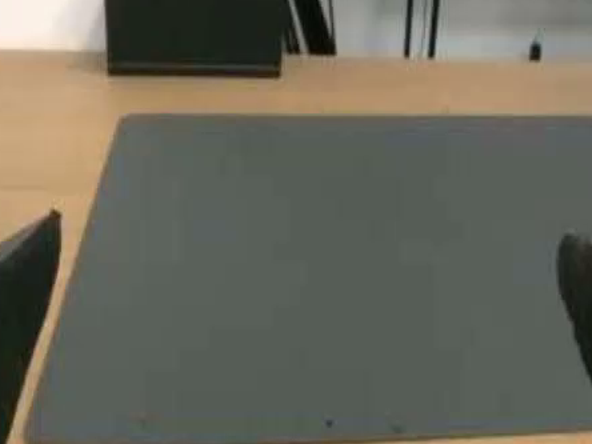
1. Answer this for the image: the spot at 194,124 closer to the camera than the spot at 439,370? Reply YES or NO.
NO
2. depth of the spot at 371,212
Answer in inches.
~17.7 inches
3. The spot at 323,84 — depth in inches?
~28.9 inches
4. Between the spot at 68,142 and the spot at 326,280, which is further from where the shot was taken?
the spot at 68,142
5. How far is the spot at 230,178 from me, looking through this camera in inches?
~19.2 inches
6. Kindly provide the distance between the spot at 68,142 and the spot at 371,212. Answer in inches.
~10.7 inches
